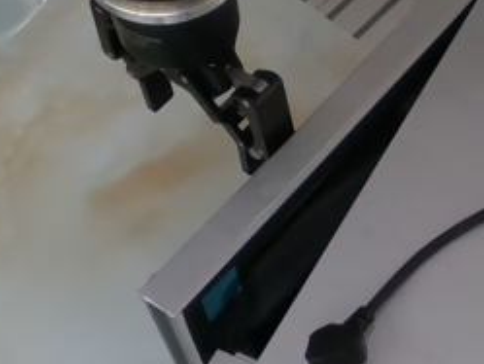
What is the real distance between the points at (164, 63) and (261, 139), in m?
0.078
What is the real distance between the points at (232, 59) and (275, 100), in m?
0.036
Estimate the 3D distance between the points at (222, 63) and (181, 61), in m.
0.028
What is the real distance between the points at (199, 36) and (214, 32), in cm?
1.1
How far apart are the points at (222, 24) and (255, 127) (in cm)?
6.8
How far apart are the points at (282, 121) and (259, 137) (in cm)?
2.0
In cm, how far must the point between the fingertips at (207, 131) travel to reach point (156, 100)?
4.4
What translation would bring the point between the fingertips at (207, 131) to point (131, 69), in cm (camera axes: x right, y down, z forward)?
-4.7, -4.0, -3.0
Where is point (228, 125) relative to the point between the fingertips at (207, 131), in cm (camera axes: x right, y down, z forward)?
2.6, 0.2, -6.4
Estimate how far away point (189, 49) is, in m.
0.521
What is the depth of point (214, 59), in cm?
53.8
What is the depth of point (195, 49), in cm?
52.3
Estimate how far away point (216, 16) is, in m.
0.516
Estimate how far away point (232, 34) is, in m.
0.540
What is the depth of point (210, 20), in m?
0.514
